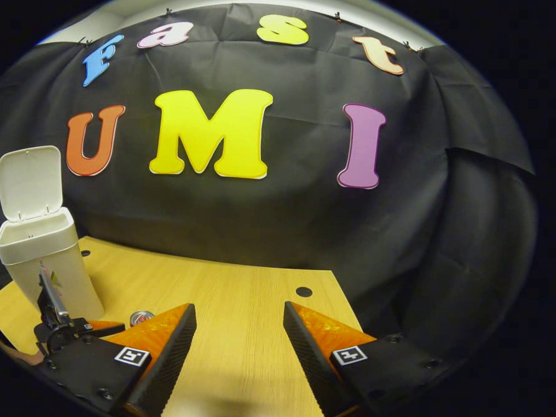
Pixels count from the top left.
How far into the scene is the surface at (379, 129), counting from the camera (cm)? 55.2
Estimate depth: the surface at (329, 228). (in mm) 643
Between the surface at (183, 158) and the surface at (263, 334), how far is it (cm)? 58.0
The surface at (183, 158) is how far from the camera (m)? 0.512
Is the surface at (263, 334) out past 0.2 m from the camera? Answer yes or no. Yes.
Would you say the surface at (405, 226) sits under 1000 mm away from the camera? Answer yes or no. Yes.
